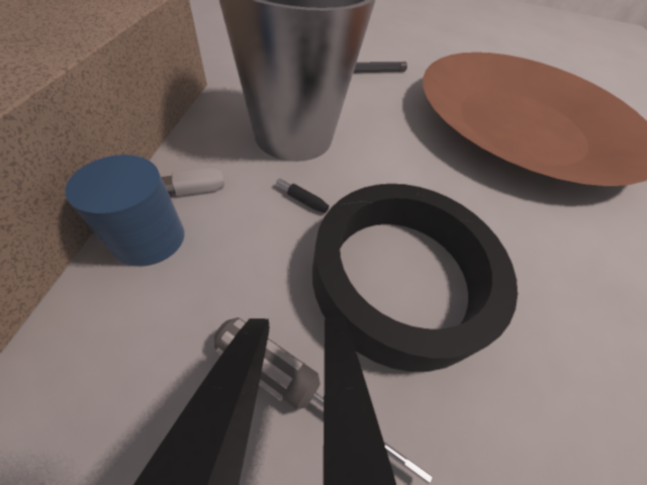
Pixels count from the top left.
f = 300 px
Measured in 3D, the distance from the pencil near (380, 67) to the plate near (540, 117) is 15.9 cm.
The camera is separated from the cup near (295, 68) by 15.6 cm.
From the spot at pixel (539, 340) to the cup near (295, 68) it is 18.9 cm.
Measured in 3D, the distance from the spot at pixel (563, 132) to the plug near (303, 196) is 25.3 cm.
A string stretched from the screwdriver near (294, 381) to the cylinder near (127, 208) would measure 9.8 cm.
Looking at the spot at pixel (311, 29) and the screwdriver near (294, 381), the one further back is the spot at pixel (311, 29).
